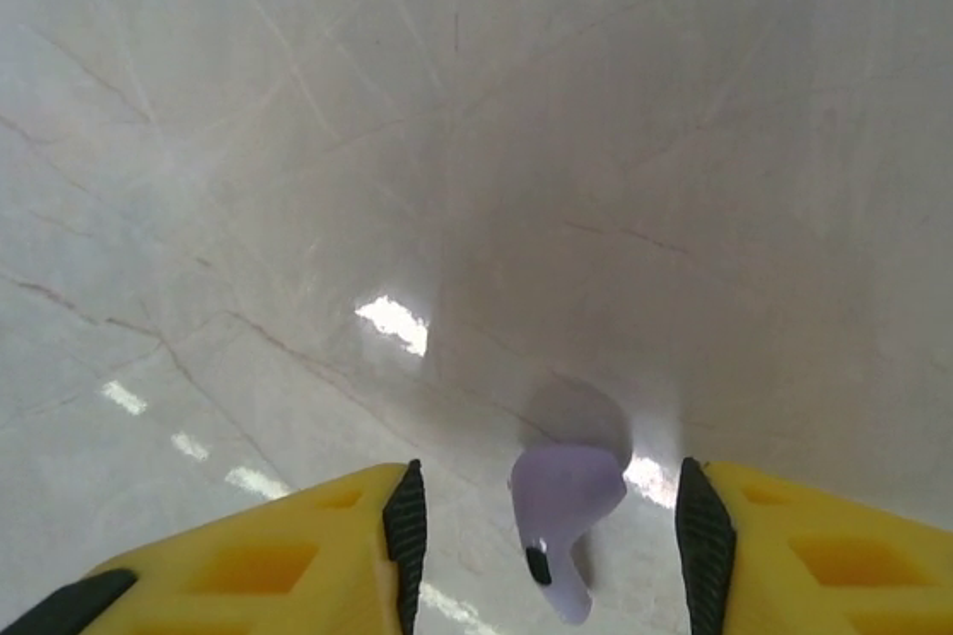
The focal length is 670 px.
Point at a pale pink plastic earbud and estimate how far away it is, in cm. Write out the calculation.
Pixel: (567, 485)
Edge pixels: (538, 585), (579, 446)
Span in the image = √((579 − 538)² + (585 − 446)²) = 145 px
Real span ≈ 2.0 cm
Depth = focal length × real span / span in the image = 670 × 2.0 / 145 = 9.2 cm
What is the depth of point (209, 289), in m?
0.108
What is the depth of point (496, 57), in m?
0.089
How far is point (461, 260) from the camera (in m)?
0.098
